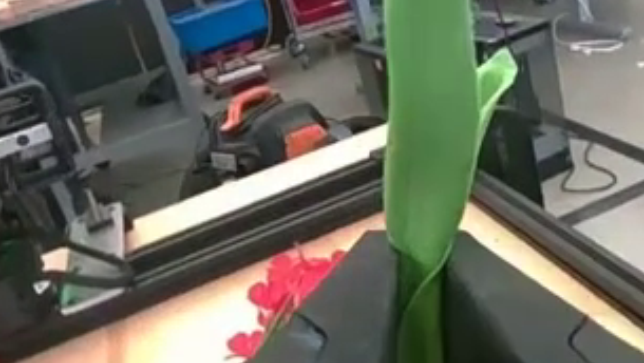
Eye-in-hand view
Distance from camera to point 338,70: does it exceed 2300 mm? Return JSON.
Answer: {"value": true}
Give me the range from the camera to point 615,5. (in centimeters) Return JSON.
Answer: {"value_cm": 363.0}
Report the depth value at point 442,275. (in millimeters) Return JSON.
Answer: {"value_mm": 100}
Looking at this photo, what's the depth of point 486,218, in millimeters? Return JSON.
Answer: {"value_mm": 520}
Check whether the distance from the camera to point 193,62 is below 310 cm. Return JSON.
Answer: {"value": false}
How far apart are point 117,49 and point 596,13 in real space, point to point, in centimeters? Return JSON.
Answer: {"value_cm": 254.2}
